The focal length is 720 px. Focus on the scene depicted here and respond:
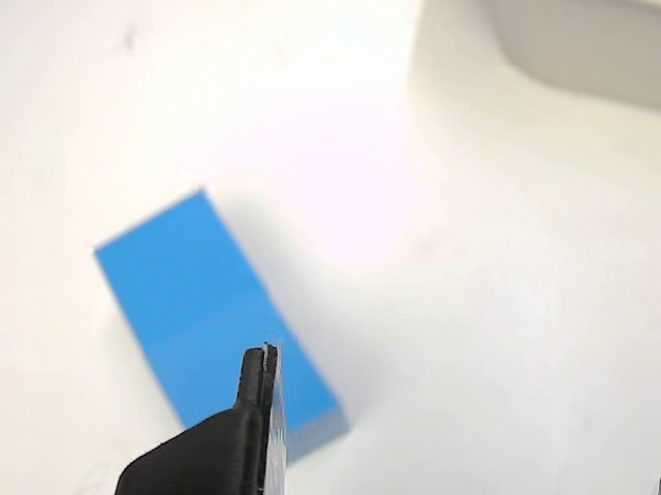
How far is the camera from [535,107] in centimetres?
31.4

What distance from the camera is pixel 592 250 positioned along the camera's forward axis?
0.285 metres

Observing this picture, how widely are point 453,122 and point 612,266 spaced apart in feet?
0.316

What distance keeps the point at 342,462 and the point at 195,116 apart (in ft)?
0.569

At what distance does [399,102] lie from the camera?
319mm

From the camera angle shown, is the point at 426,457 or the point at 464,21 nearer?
the point at 426,457

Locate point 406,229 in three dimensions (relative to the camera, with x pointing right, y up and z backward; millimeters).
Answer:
(23, 9, -294)

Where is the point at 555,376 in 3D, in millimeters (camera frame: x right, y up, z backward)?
(80, -49, -263)

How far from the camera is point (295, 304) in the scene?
28.2 centimetres

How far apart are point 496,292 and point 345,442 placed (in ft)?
0.277

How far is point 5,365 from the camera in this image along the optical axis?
0.280 m

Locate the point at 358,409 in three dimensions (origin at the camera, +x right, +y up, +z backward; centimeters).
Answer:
(0.3, -6.0, -26.4)

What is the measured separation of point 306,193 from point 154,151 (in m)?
0.077

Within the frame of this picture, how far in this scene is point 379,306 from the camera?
281mm

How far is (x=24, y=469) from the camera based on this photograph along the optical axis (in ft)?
0.853

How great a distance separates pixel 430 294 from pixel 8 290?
191 millimetres

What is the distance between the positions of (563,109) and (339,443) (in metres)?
0.180

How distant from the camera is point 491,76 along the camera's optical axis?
0.322 meters

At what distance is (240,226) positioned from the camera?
29.7cm
